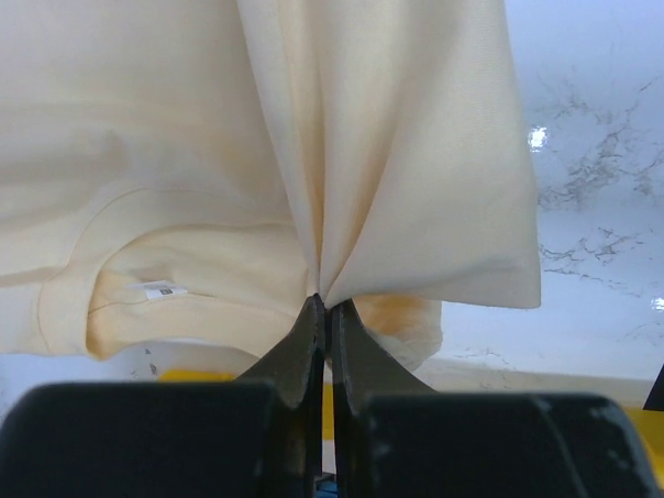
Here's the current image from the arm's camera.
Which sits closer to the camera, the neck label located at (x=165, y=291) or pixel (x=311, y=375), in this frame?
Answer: Pixel (x=311, y=375)
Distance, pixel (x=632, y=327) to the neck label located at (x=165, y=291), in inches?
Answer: About 11.0 inches
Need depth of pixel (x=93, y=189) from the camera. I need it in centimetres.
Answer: About 23.6 centimetres
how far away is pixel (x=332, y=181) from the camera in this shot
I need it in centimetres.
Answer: About 13.8 centimetres
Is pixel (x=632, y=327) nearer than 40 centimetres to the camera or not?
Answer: Yes
